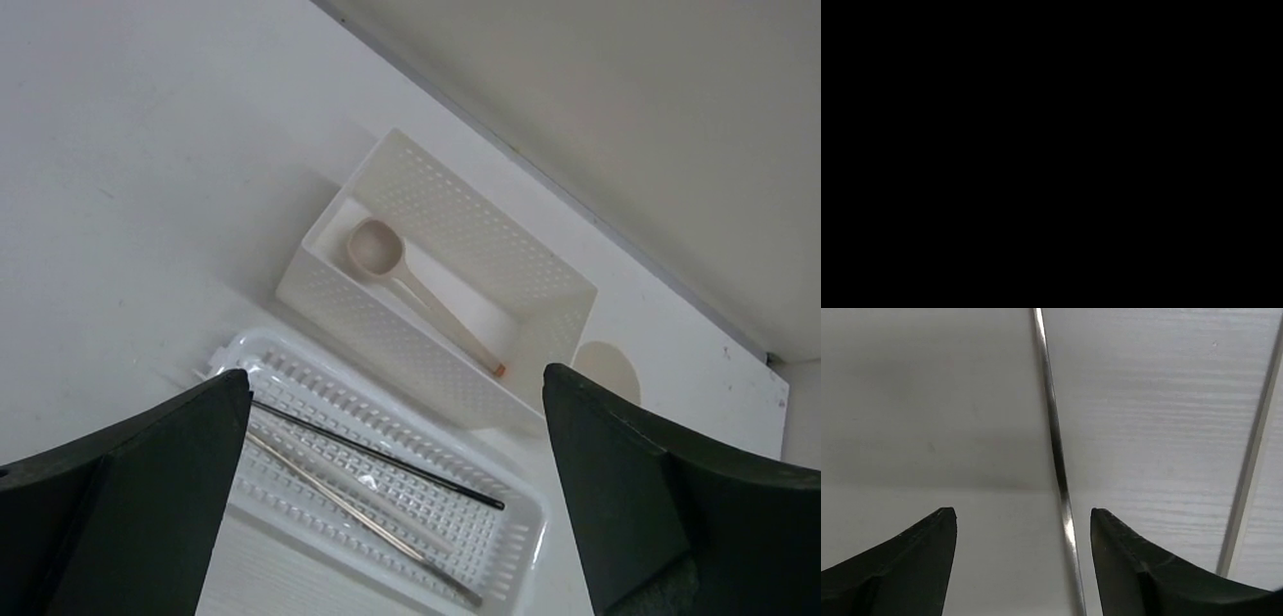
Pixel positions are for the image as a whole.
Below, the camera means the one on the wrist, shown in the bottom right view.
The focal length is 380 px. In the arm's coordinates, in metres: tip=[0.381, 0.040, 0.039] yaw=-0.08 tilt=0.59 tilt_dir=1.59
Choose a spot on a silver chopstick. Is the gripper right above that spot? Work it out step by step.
Silver chopstick: pixel (1056, 460)
Going straight down, the gripper lands at: (1025, 494)
Error right in the picture ≈ 0.014 m
Error up in the picture ≈ 0.016 m
Picture right, in the arm's axes = (cos(yaw), sin(yaw)) = (cos(-0.08), sin(-0.08)) = (0.997, -0.080)
Picture up, in the arm's axes = (-sin(yaw), cos(yaw)) = (0.080, 0.997)
Move = error right × picture right + error up × picture up = 0.014 × (0.997, -0.080) + 0.016 × (0.080, 0.997) = (0.015, 0.015) m
Target = tip + move = (0.381, 0.040) + (0.015, 0.015) = (0.396, 0.055) m
Length of the move = √(0.015² + 0.015²) = 0.021 m
Lined up (within 0.02 m)? 0.021 ≥ 0.02, so no
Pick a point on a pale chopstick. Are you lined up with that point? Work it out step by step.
Pale chopstick: pixel (1253, 460)
Going straight down, the gripper lands at: (1025, 494)
Error right in the picture ≈ 0.098 m
Error up in the picture ≈ 0.017 m
Picture right, in the arm's axes = (cos(yaw), sin(yaw)) = (cos(-0.08), sin(-0.08)) = (0.997, -0.080)
Picture up, in the arm's axes = (-sin(yaw), cos(yaw)) = (0.080, 0.997)
Move = error right × picture right + error up × picture up = 0.098 × (0.997, -0.080) + 0.017 × (0.080, 0.997) = (0.099, 0.009) m
Target = tip + move = (0.381, 0.040) + (0.099, 0.009) = (0.480, 0.049) m
Length of the move = √(0.099² + 0.009²) = 0.099 m
Lined up (within 0.02 m)? 0.099 ≥ 0.02, so no
